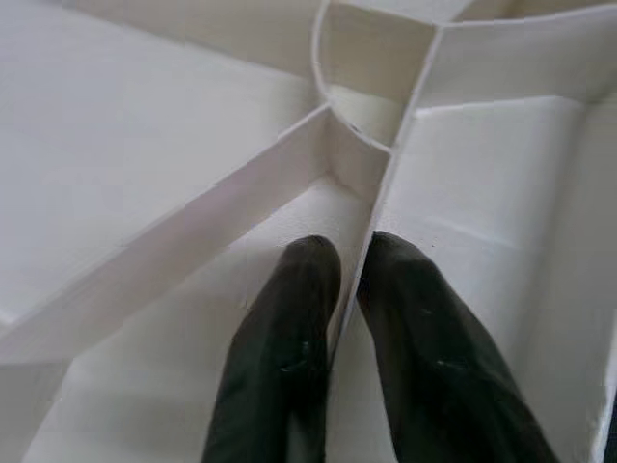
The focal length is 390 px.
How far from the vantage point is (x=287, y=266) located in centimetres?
7.7

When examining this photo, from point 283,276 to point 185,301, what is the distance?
0.057 meters

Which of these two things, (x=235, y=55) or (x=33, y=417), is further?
(x=235, y=55)

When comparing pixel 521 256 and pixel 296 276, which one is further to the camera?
pixel 521 256

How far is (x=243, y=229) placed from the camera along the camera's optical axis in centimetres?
12.3

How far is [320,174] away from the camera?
0.420ft

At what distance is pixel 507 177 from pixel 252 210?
8.1cm

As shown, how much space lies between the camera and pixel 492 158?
12.6 centimetres

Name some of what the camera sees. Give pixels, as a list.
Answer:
- thin inner rib [386, 182]

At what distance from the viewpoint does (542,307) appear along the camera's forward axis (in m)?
0.108

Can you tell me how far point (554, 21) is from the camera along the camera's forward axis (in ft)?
0.334

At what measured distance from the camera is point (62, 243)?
119 mm

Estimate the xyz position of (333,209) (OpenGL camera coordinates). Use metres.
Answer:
(0.007, 0.007, -0.124)

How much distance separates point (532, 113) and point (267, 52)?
0.096m

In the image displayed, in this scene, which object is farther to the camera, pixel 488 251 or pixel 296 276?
pixel 488 251

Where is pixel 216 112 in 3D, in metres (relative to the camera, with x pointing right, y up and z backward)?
(-0.034, 0.043, -0.141)

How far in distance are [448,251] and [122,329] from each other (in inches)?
3.96

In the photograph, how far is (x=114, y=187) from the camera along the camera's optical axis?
13.0 centimetres
